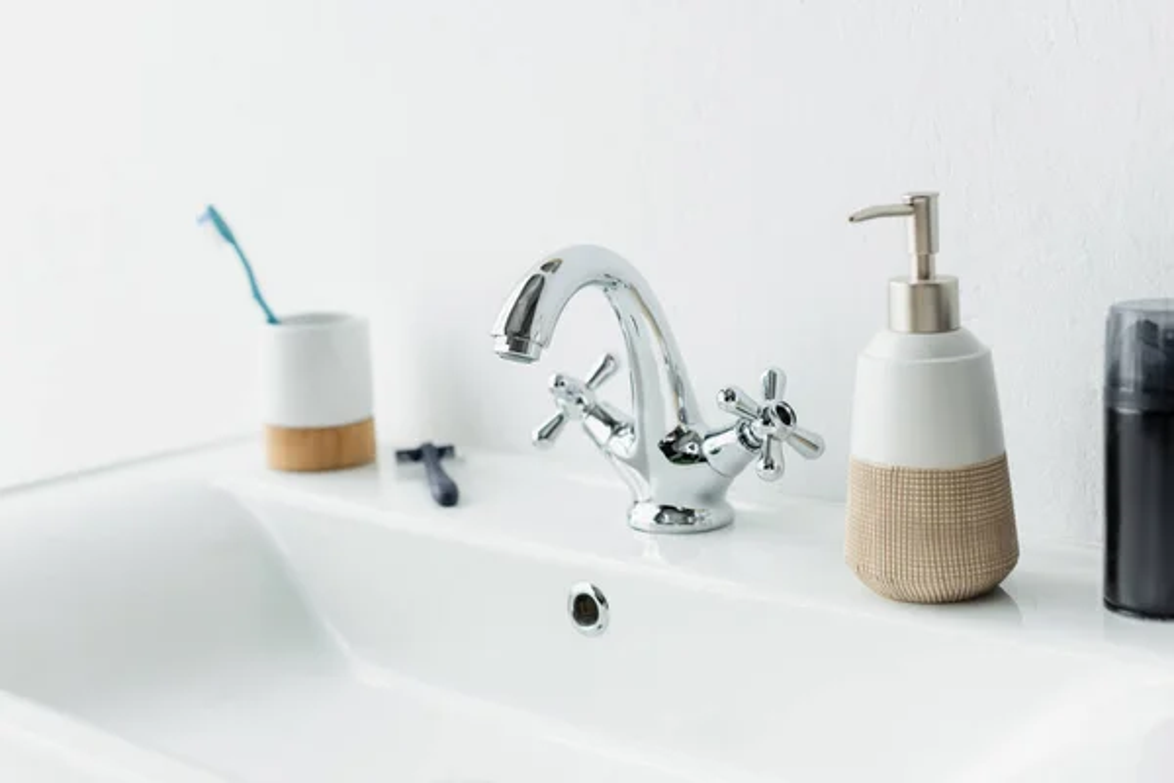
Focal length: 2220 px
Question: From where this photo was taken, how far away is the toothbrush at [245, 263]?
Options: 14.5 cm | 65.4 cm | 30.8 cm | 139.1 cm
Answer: 139.1 cm

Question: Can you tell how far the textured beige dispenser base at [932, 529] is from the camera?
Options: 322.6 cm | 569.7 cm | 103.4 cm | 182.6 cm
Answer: 103.4 cm

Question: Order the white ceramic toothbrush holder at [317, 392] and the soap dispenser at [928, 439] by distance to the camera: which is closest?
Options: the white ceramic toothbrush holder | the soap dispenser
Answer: the soap dispenser

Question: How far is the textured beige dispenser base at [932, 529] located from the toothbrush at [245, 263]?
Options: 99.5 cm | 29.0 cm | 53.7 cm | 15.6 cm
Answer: 53.7 cm

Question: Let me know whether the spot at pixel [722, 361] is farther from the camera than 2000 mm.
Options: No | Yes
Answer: No

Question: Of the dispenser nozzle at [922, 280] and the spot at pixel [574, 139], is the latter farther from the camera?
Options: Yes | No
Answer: Yes

